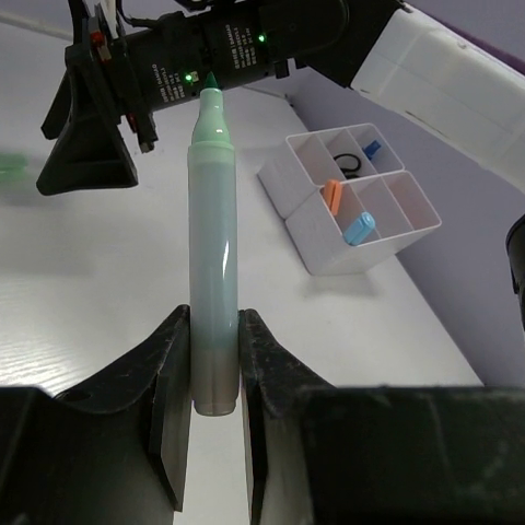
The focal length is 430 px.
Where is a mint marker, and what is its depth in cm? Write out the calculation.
Location: (211, 252)
Edge pixels: (189, 245), (236, 244)
Size in the image = √((236 − 189)² + (245 − 244)²) = 47 px
True size ≈ 1.4 cm
Depth = focal length × true size / size in the image = 430 × 1.4 / 47 = 12.8 cm
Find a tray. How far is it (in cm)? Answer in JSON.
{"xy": [353, 259], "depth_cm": 56.5}
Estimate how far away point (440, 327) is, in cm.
71.3
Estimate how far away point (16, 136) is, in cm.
40.2
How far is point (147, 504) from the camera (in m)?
0.064
